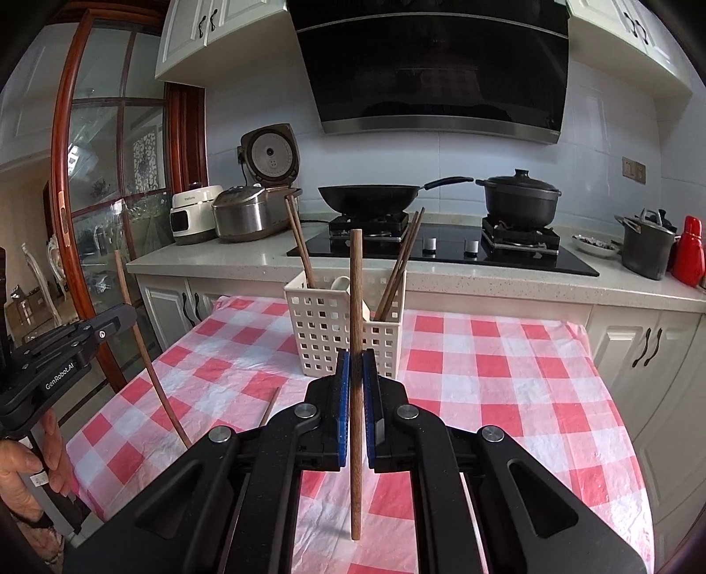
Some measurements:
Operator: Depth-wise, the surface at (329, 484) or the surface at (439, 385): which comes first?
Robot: surface at (329, 484)
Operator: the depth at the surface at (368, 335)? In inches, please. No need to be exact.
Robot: 13
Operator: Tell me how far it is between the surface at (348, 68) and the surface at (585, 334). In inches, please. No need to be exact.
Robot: 41
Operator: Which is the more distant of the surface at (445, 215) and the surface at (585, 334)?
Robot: surface at (445, 215)
